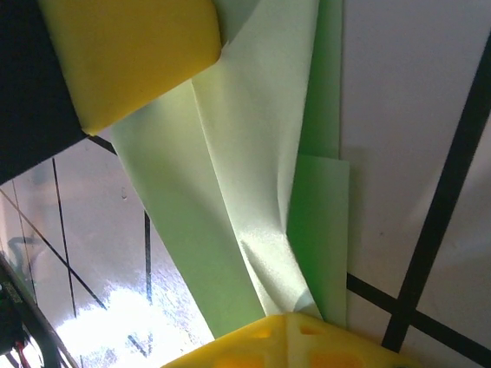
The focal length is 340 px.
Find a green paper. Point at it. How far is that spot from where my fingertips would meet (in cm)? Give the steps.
Where the fingertips would meet: pixel (284, 333), depth ≈ 9.3 cm
Green paper: pixel (317, 228), depth ≈ 8.0 cm
Ahead = object depth - fingertip depth = 8.0 - 9.3 = -1.3 cm
Right of the fingertips ≈ 0.7 cm
Down from the fingertips ≈ -2.9 cm
Distance = sqrt(ahead^2 + right^2 + down^2) = sqrt((-1.3)^2 + 0.7^2 + (-2.9)^2) = 3.3 cm
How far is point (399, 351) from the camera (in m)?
0.074
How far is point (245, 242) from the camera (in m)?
0.093
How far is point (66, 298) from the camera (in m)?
0.247
